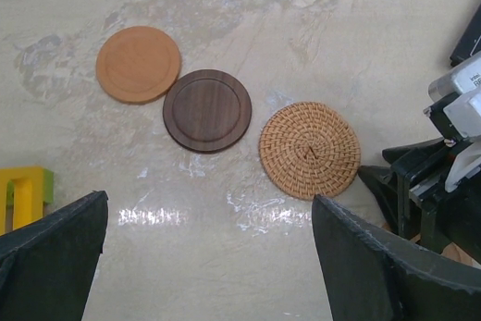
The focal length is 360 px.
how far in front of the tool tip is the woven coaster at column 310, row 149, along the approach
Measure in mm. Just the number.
149
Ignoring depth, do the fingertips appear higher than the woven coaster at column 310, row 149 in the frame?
no
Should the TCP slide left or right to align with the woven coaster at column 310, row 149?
right
